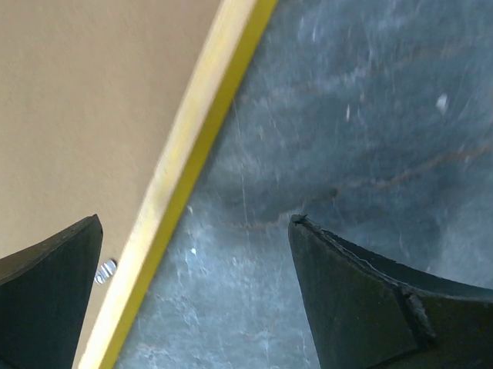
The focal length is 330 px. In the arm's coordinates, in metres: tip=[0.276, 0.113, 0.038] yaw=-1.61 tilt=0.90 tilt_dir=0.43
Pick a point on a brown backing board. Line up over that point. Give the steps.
Brown backing board: at (28, 88)
Going straight down, the gripper lands at: (223, 211)
Error right in the image ≈ -0.155 m
Error up in the image ≈ 0.076 m
Image right, in the arm's axes = (cos(yaw), sin(yaw)) = (cos(-1.61), sin(-1.61)) = (-0.039, -0.999)
Image up, in the arm's axes = (-sin(yaw), cos(yaw)) = (0.999, -0.039)
Move = error right · image right + error up · image up = -0.155 · (-0.039, -0.999) + 0.076 · (0.999, -0.039) = (0.082, 0.152) m
Target = tip + move = (0.276, 0.113) + (0.082, 0.152) = (0.358, 0.265) m
Length of the move = √(0.082² + 0.152²) = 0.173 m
Lined up before moving (within 0.02 m)? 0.173 ≥ 0.02, so no
